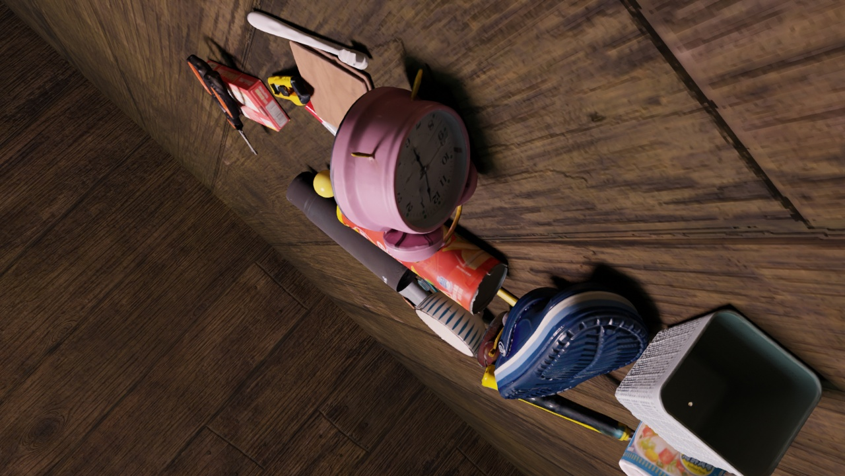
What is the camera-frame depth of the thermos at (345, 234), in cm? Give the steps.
Opposite edges: (293, 179), (402, 291)
True size parallel to the image plane ≈ 24.8 cm
Apparent size = √((402 - 293)² + (291 - 179)²) = 156 px
Focal length ≈ 610 px
Distance from the camera = focal length × true size / apparent size = 610 × 24.8 / 156 = 97.0 cm
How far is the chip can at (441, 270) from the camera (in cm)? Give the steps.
Opposite edges: (339, 214), (483, 310)
True size parallel to the image plane ≈ 20.8 cm
Apparent size = √((483 - 339)² + (310 - 214)²) = 173 px
Distance from the camera = focal length × true size / apparent size = 610 × 20.8 / 173 = 73.3 cm
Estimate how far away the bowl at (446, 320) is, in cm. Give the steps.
Opposite edges: (415, 305), (479, 344)
True size parallel to the image plane ≈ 11.6 cm
Apparent size = √((479 - 415)² + (344 - 305)²) = 75 px
Distance from the camera = focal length × true size / apparent size = 610 × 11.6 / 75 = 94.3 cm
